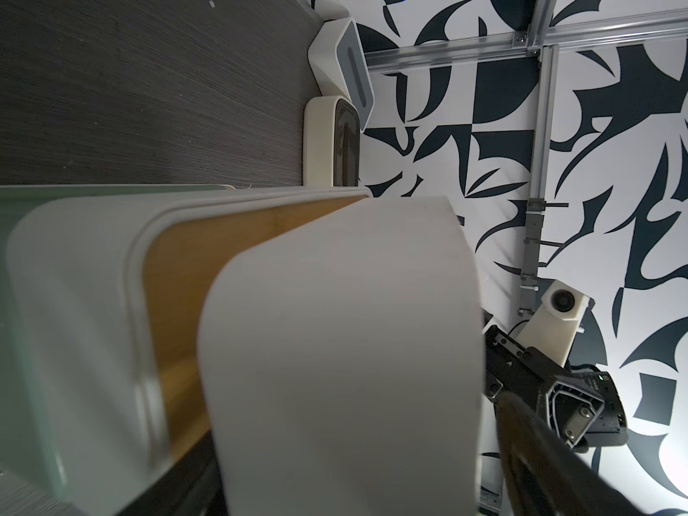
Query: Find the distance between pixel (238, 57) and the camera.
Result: 40.9 centimeters
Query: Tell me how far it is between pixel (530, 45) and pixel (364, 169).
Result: 45.4 centimeters
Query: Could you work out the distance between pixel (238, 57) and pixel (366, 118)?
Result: 33.5 centimeters
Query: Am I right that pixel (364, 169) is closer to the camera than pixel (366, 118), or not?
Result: no
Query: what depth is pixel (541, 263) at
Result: 62.6 centimeters
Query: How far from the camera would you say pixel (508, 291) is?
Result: 66.5 centimeters
